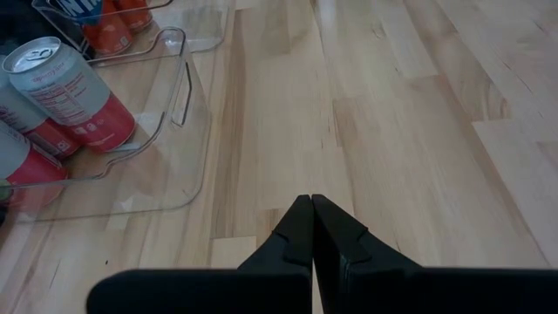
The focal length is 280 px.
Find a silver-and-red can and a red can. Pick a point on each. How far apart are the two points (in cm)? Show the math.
Silver-and-red can: at (53, 77), depth ≈ 26.8 cm
Red can: at (30, 166), depth ≈ 28.4 cm
Difference in the image plane ≈ 9.4 cm
Depth difference = 28.4 - 26.8 = 1.6 cm
Straight-line distance = sqrt(difference in the image plane^2 + depth difference^2) = sqrt(9.4^2 + 1.6^2) = 9.5 cm
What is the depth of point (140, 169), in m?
0.33
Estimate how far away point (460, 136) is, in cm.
29.2
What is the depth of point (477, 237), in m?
0.23
